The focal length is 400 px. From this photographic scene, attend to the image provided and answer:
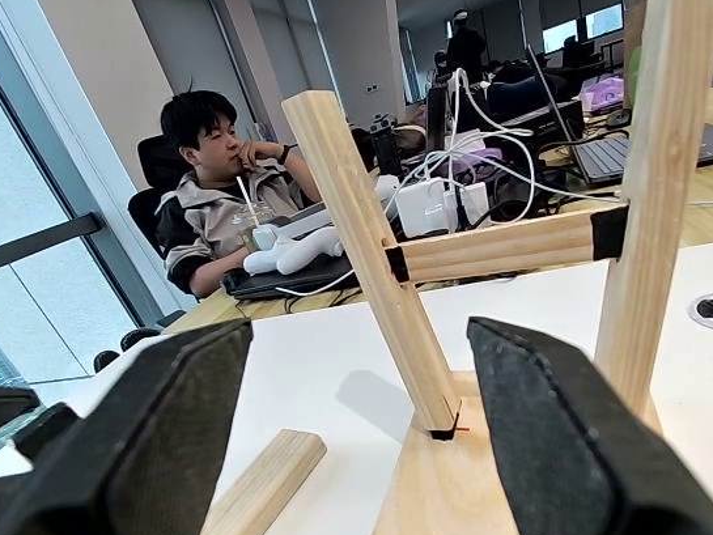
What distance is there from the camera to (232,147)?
4.011 ft

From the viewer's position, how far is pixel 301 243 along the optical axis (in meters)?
0.667

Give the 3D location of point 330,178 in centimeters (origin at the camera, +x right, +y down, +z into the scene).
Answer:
(-1.5, -4.9, 22.7)

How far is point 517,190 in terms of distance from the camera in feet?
2.152

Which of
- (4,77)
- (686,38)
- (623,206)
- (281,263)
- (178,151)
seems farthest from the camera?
(4,77)

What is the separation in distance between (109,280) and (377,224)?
1.794 m

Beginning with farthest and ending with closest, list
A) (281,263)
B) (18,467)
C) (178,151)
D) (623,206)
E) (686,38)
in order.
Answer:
1. (178,151)
2. (281,263)
3. (18,467)
4. (623,206)
5. (686,38)

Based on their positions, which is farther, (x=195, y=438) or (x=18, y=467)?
(x=18, y=467)

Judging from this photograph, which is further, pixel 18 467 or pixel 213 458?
pixel 18 467

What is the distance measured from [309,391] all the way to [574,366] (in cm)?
32.5

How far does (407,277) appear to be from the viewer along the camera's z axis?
9.09 inches

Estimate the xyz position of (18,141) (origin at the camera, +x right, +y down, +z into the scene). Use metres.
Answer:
(-1.263, -0.467, 1.537)

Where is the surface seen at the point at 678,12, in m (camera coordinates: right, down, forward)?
(0.114, -0.090, 0.147)

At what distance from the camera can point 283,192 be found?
51.97 inches

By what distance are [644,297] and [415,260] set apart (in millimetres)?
109

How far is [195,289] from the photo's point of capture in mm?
1078

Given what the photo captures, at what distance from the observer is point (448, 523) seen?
181 millimetres

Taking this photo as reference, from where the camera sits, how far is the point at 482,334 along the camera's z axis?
0.093 metres

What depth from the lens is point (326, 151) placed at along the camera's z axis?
22.6cm

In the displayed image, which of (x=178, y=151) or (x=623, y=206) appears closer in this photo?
(x=623, y=206)

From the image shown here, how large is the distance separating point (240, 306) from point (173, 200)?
63.3 centimetres

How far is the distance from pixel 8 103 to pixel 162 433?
1.981 meters
